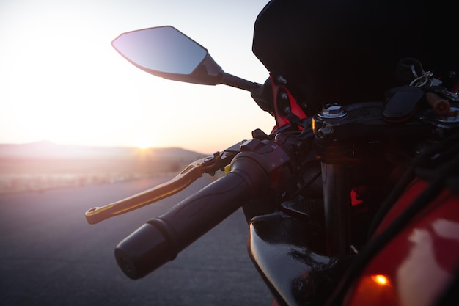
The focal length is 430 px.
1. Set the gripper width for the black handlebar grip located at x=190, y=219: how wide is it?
approx. 3.0cm
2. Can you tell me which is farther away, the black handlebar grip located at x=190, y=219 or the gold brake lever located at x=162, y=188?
the gold brake lever
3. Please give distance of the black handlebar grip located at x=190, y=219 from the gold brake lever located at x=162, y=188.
approx. 8.4cm
